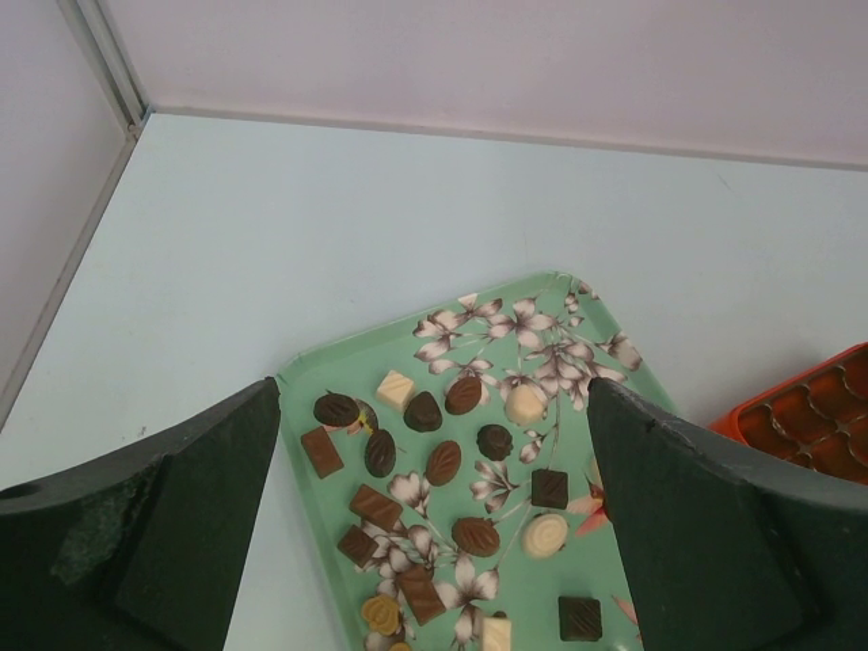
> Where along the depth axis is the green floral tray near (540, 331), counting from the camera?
Approximately 48.5 centimeters
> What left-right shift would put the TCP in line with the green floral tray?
Right: 9.6 centimeters
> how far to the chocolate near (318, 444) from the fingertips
Approximately 27.8 centimeters
